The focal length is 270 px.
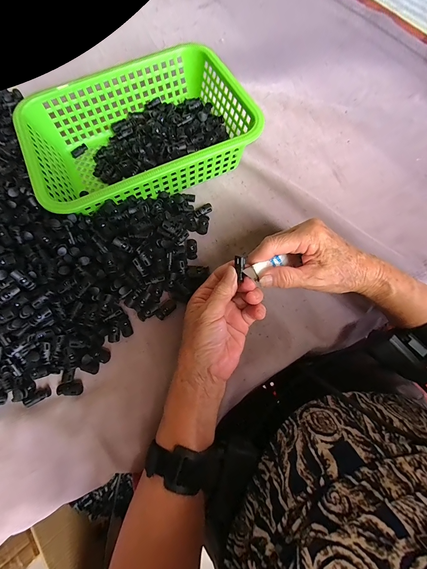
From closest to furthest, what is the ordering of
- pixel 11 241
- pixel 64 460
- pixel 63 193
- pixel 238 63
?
pixel 64 460 → pixel 11 241 → pixel 63 193 → pixel 238 63

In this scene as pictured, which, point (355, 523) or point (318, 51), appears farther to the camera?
point (318, 51)

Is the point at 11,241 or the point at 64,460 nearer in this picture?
the point at 64,460

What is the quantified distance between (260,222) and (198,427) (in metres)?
0.267

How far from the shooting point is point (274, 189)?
39.8cm

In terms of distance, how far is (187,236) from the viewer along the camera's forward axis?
1.215 ft

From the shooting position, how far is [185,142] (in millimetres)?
384

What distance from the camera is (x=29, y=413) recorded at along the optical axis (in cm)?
28.9

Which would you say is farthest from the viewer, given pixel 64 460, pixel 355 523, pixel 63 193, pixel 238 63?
pixel 238 63

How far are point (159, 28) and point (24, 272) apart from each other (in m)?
0.614

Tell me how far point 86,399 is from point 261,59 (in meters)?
0.666

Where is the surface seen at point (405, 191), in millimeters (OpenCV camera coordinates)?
(287, -137, 405)

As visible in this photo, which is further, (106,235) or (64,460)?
(106,235)

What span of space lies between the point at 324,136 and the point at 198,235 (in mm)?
278

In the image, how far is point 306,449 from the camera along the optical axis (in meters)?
0.262

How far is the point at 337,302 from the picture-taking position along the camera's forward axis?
1.099 feet

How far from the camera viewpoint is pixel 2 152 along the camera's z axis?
41.9cm

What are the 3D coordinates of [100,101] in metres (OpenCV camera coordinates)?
(-0.173, -0.281, 0.415)

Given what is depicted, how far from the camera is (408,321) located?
0.279 metres

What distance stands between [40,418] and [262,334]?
0.264 m

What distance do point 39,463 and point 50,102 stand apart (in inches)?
18.42

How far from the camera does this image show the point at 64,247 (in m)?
0.317

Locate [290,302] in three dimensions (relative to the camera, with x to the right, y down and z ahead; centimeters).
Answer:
(9.7, 2.4, 33.4)
